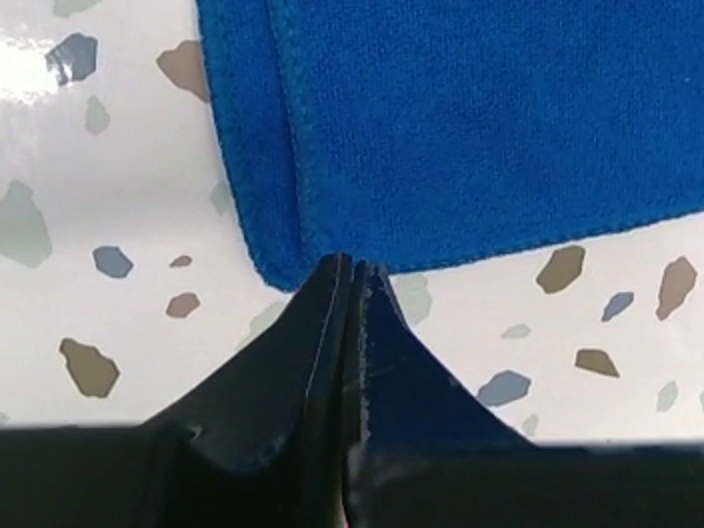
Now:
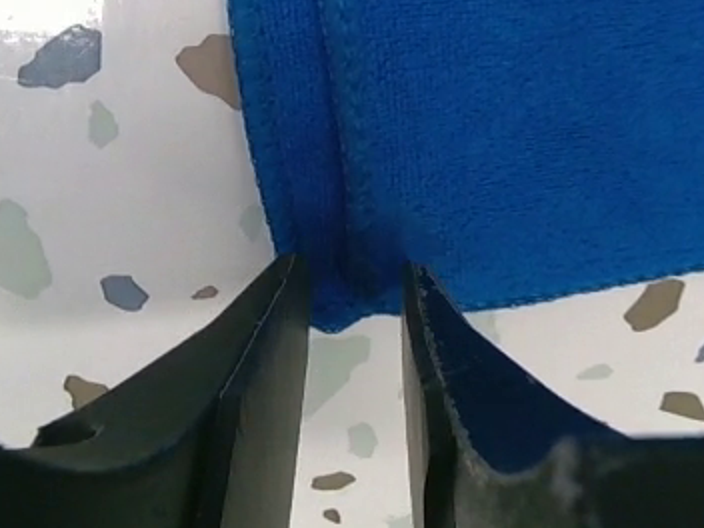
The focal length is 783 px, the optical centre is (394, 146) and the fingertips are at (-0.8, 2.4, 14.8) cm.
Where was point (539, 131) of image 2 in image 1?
[450, 114]
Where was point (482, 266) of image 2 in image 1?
[411, 230]
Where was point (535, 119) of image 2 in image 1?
[446, 104]
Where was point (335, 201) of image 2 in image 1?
[287, 176]
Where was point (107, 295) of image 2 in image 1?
[98, 264]
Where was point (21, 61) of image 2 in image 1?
[31, 64]
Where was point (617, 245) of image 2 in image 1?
[521, 211]
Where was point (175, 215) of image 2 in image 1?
[155, 192]
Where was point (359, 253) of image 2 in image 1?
[308, 221]
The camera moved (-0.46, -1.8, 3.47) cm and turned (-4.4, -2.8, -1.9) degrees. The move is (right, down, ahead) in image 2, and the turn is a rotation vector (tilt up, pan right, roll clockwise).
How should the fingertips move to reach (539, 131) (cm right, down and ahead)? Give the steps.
Same point in image 1: (450, 114)
Lens distortion: small
Corrected for the turn = (450, 114) rotated by (4.4, 2.8, 1.9) degrees = (491, 56)
Parallax in y = 56 - 131 = -75 px
Pixels from centre = 56 - 146 = -90 px
Depth = (focal length * move down - pixels from centre * move ahead) / parallax = (783 * (-1.8) - (-90) * 3.47) / (-75) = (-1409.4 - (-312.3)) / (-75) = -1097.1 / (-75) = 14.6 cm
Right of the camera = (x - centre x) * depth / focal length = (539 - 394) * 14.6 / 783 = 2.7 cm
Down from the camera = (y - centre y) * depth / focal length = (131 - 146) * 14.6 / 783 = -0.3 cm
Offset = (right, down, depth) - fingertips = (2.7, -0.3, 14.6) - (-0.8, 2.4, 14.8) = (3.5, -2.7, -0.2) cm
Between the fingers? no
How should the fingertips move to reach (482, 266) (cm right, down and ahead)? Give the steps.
Same point in image 1: (411, 230)
Lens distortion: small
Corrected for the turn = (411, 230) rotated by (4.4, 2.8, 1.9) degrees = (447, 171)
Parallax in y = 171 - 266 = -95 px
Pixels from centre = 171 - 146 = 25 px
Depth = (focal length * move down - pixels from centre * move ahead) / parallax = (783 * (-1.8) - 25 * 3.47) / (-95) = (-1409.4 - 86.75) / (-95) = -1496.15 / (-95) = 15.7 cm
Right of the camera = (x - centre x) * depth / focal length = (482 - 394) * 15.7 / 783 = 1.8 cm
Down from the camera = (y - centre y) * depth / focal length = (266 - 146) * 15.7 / 783 = 2.4 cm
Offset = (right, down, depth) - fingertips = (1.8, 2.4, 15.7) - (-0.8, 2.4, 14.8) = (2.6, 0.0, 0.9) cm
Between the fingers? maybe
